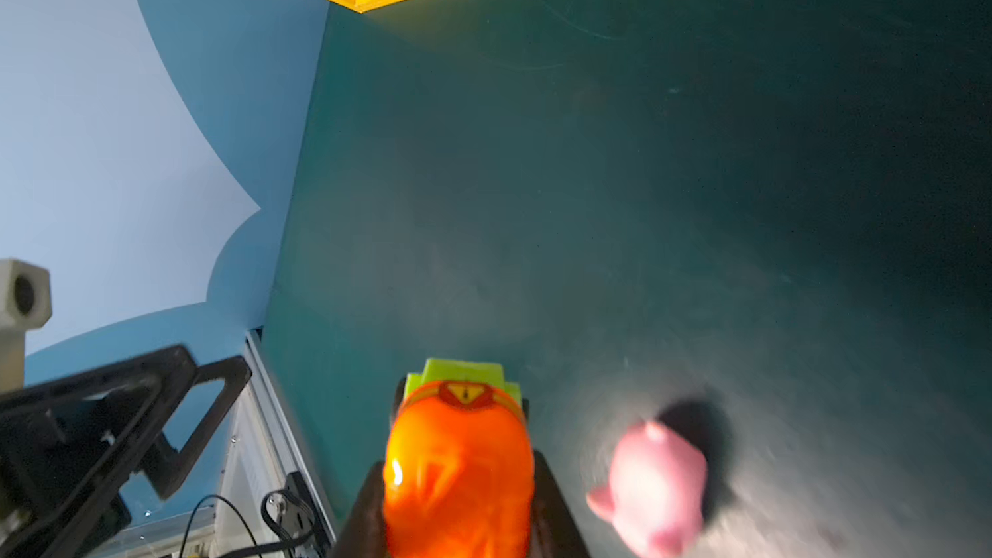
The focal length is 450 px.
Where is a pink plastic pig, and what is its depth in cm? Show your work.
Pixel: (650, 498)
Endpoints: (621, 537), (691, 444)
Span in the image = √((691 - 621)² + (537 - 444)²) = 116 px
Real span ≈ 4.0 cm
Distance from the camera = focal length × real span / span in the image = 450 × 4.0 / 116 = 15.5 cm
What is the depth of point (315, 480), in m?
0.406
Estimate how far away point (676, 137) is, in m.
0.177
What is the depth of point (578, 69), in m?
0.215
